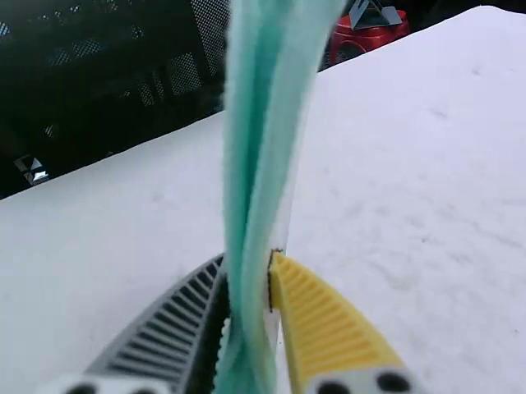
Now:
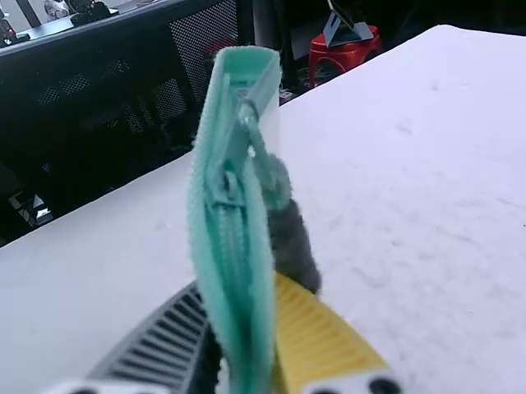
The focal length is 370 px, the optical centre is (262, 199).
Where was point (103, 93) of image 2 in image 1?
[114, 60]
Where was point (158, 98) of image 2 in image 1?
[173, 70]
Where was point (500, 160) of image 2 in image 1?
out of view
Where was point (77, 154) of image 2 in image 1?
[85, 124]
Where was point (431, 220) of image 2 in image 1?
[467, 217]
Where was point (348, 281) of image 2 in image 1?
[369, 279]
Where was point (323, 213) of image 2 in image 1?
[343, 202]
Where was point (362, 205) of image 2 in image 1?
[388, 196]
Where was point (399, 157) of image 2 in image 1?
[432, 146]
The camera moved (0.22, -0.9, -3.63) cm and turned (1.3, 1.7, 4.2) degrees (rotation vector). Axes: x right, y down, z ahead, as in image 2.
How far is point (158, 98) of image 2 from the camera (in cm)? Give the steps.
In image 1: (173, 70)
Lens distortion: small
Without the rotation = (173, 70) rotated by (-1.3, -1.7, -4.2) degrees = (153, 86)
Parallax in y = 86 - 98 = -12 px
Pixels from centre = 86 - 199 = -113 px
Depth = (focal length * move down - pixels from centre * move ahead) / parallax = (370 * (-0.9) - (-113) * (-3.63)) / (-12) = (-333 - 410.19) / (-12) = -743.19 / (-12) = 61.9 cm
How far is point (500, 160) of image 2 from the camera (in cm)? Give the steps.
In image 1: out of view, so can't triangulate
Estimated depth ~ 36.4 cm
